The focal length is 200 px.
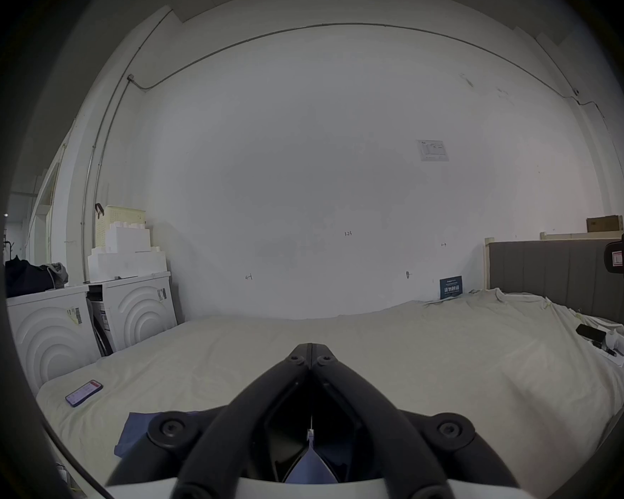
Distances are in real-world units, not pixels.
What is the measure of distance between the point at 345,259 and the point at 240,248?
2.176 feet

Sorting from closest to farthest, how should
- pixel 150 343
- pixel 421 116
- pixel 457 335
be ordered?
pixel 457 335
pixel 150 343
pixel 421 116

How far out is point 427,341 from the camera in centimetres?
59.5

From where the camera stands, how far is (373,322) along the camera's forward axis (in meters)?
0.897

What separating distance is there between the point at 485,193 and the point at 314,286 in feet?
4.536

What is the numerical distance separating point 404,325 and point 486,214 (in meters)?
1.043

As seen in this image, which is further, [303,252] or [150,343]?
[303,252]

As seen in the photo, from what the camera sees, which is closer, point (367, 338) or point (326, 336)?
point (367, 338)

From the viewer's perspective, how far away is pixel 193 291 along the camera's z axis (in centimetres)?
128.6

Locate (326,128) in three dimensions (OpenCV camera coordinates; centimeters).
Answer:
(9.8, -80.4, 118.2)

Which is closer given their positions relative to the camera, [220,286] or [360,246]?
[360,246]

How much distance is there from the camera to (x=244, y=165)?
1244mm

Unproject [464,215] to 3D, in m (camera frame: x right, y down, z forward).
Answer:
(1.009, -0.238, 1.080)

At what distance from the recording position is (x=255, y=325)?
3.341ft

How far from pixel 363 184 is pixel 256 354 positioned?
1065 millimetres

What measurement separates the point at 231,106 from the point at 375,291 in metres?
1.726

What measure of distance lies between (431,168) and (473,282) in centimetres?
81.2

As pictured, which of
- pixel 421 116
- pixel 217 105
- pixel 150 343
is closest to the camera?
pixel 150 343

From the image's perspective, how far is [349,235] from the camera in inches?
45.93

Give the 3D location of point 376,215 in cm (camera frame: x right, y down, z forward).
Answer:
(38.3, -20.6, 115.0)

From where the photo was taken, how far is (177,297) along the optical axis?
4.289ft

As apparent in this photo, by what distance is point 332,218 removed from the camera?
1.179 metres

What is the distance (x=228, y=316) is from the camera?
3.927ft
